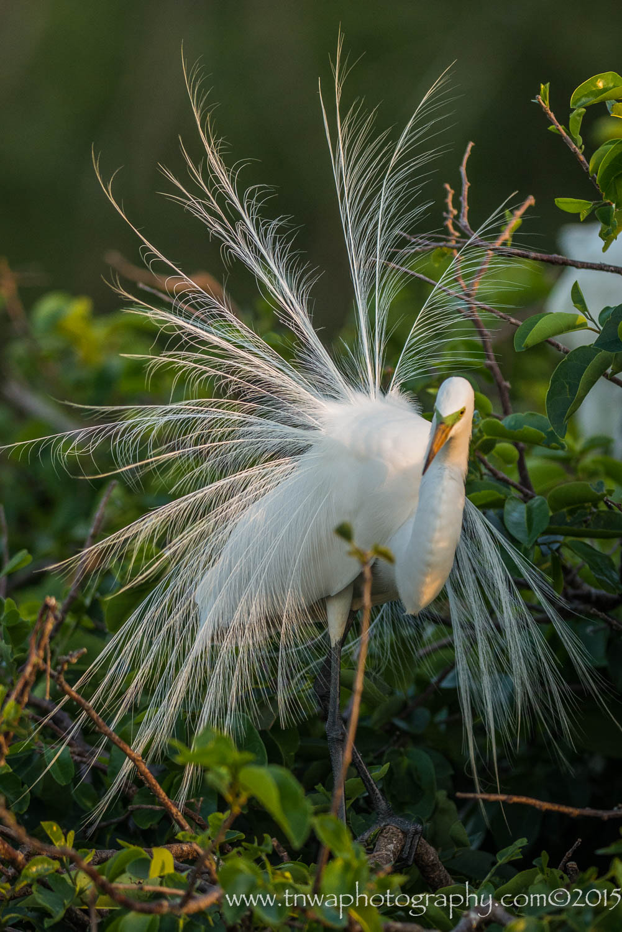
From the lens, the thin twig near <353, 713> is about 1.5 m away.
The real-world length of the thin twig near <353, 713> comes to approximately 0.4 m.
